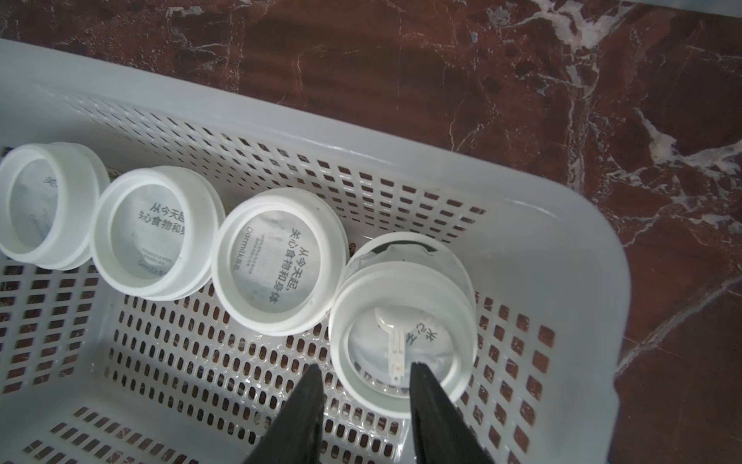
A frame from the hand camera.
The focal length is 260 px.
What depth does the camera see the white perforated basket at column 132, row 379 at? It's roughly 22.7 centimetres from the lens.
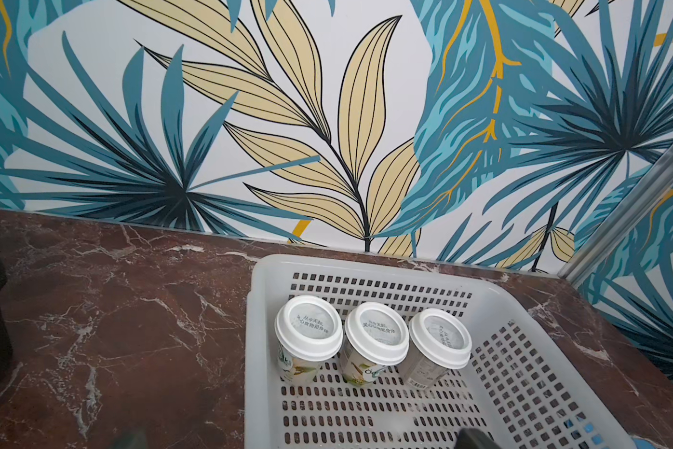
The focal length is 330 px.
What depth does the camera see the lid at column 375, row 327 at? It's roughly 36.7 centimetres from the lens.
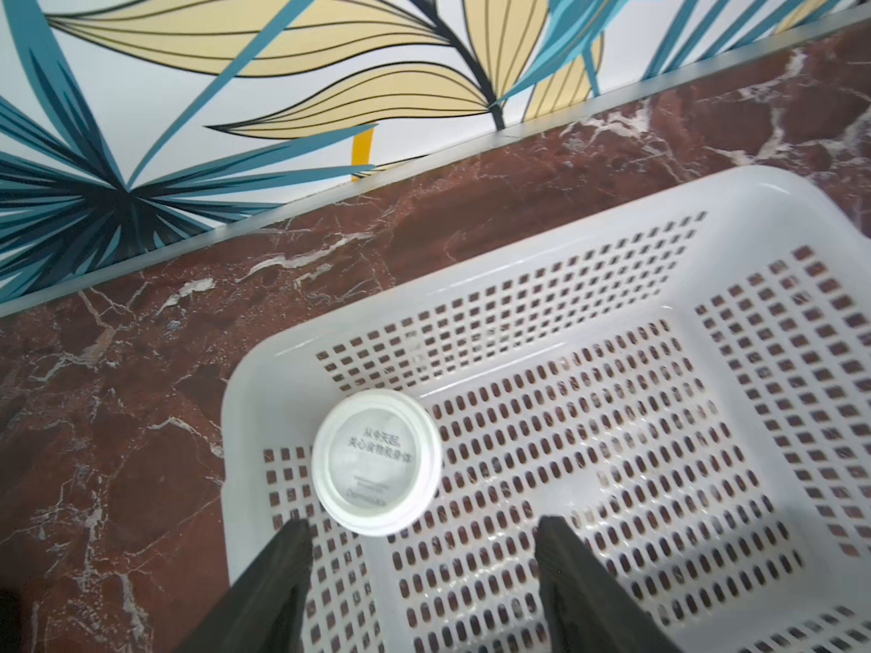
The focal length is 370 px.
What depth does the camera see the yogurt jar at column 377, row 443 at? It's roughly 20.5 centimetres from the lens.
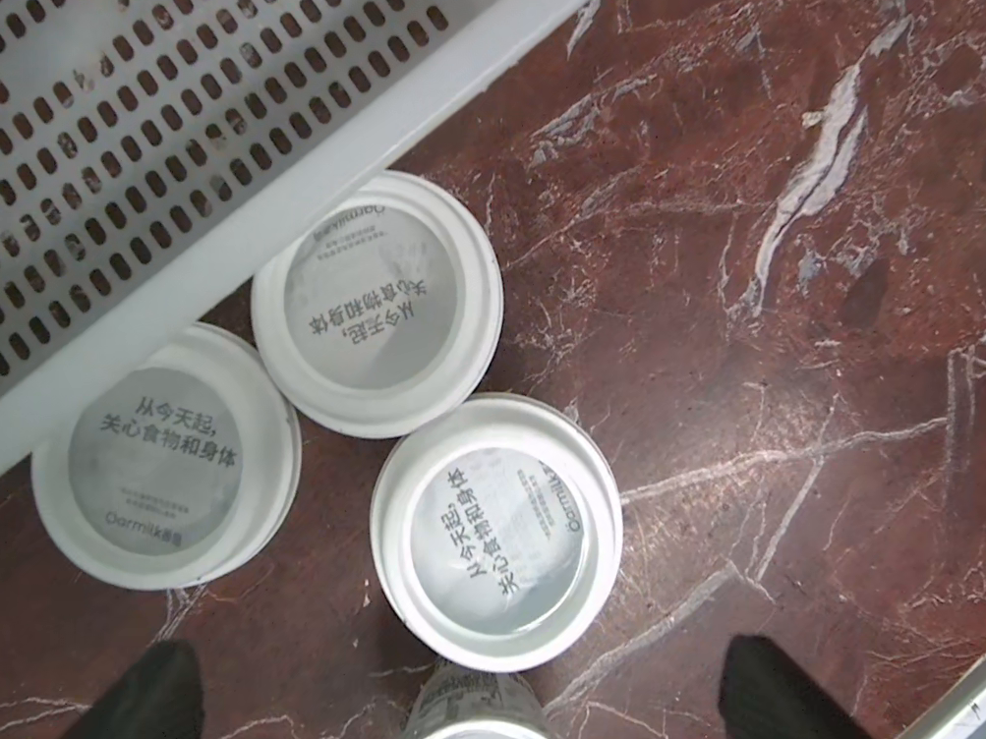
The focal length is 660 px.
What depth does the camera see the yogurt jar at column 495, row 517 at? It's roughly 19.4 centimetres from the lens.
